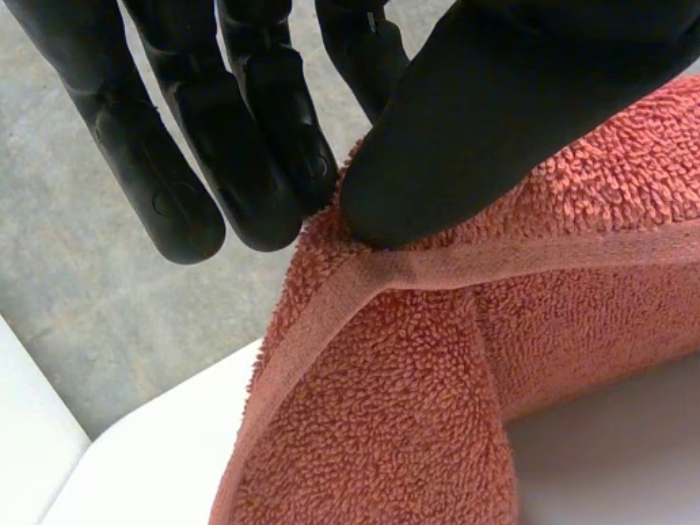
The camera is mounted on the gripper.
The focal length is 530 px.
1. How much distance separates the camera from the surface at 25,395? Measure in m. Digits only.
0.56
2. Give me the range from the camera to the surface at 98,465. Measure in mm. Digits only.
522
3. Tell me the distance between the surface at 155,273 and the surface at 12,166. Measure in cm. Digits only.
20
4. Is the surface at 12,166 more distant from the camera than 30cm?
Yes
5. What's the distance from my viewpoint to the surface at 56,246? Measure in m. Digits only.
0.60
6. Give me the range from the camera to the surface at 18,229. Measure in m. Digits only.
0.59
